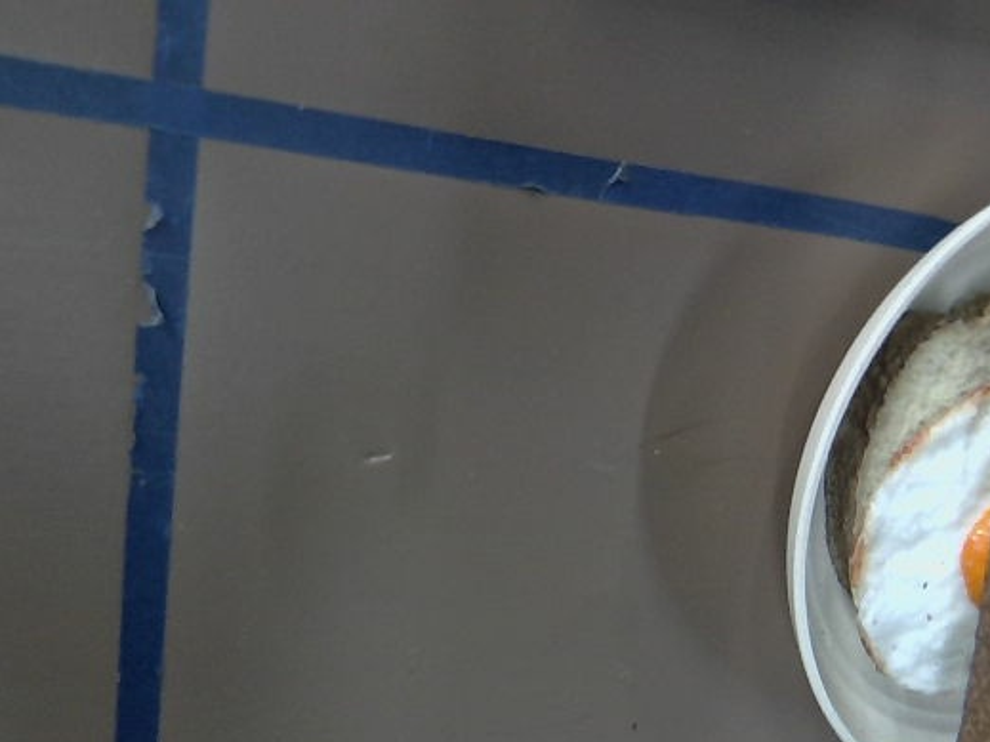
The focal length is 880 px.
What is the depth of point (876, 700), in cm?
27.1
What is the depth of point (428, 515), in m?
0.23
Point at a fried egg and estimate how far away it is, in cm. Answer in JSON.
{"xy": [922, 552], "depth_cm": 24.6}
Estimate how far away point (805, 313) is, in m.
0.24
